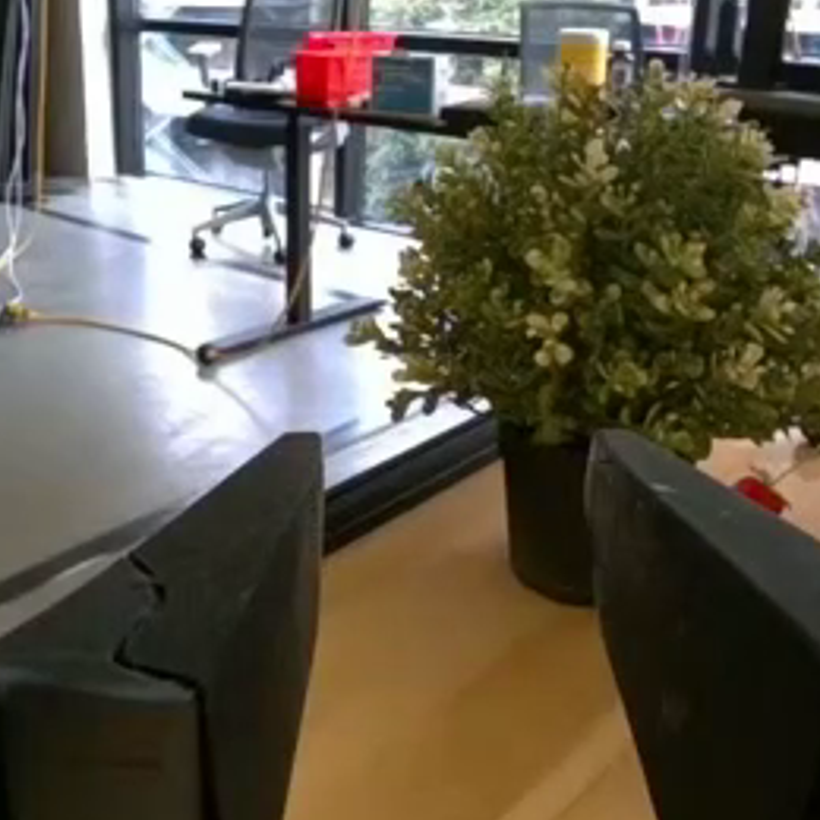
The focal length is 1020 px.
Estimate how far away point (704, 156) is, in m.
0.365
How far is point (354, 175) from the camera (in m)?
3.932
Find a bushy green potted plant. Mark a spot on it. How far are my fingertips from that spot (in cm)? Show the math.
Where the fingertips would meet: at (463, 484), depth ≈ 11.0 cm
Bushy green potted plant: at (613, 266), depth ≈ 35.5 cm
Ahead = object depth - fingertip depth = 35.5 - 11.0 = 24.5 cm
Right of the fingertips ≈ 7.5 cm
Down from the fingertips ≈ -3.3 cm
Straight-line distance = √(ahead² + right² + down²) = √(24.5² + 7.5² + (-3.3)²) = 25.8 cm
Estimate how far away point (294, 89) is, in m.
2.671
